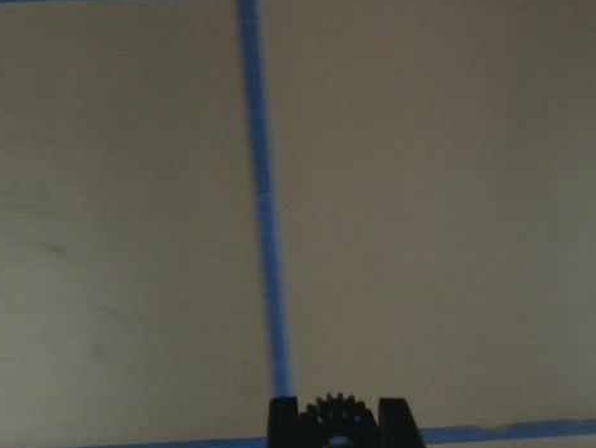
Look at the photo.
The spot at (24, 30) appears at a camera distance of 282 millimeters.
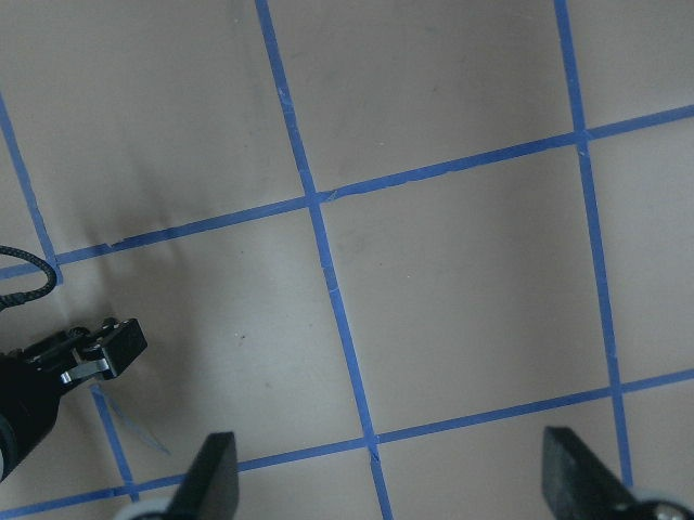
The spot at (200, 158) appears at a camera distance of 440 millimeters.
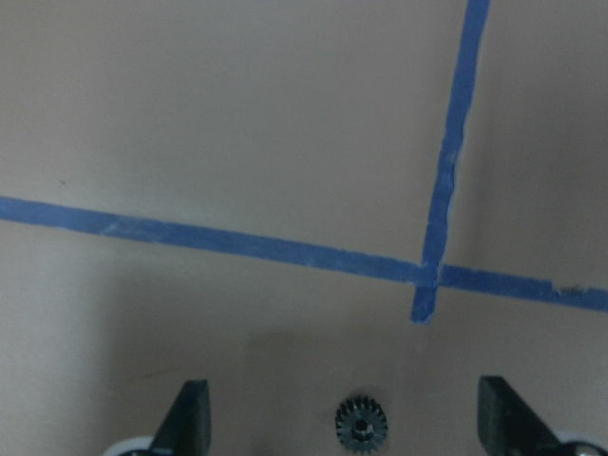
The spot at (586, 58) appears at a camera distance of 193 millimeters.
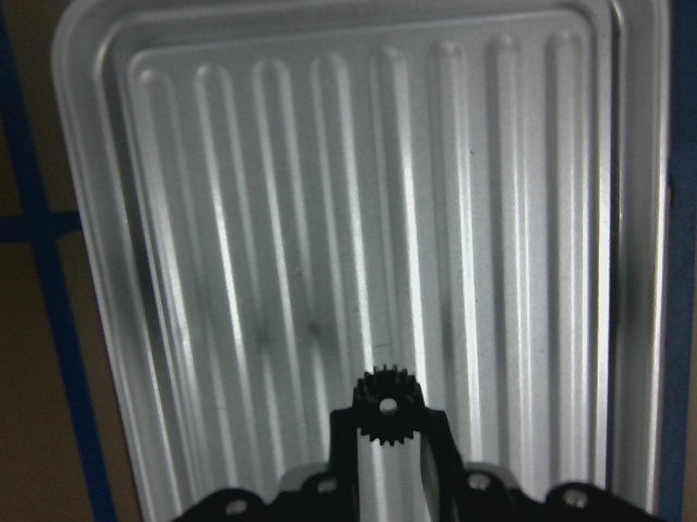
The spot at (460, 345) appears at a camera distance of 196 millimeters.
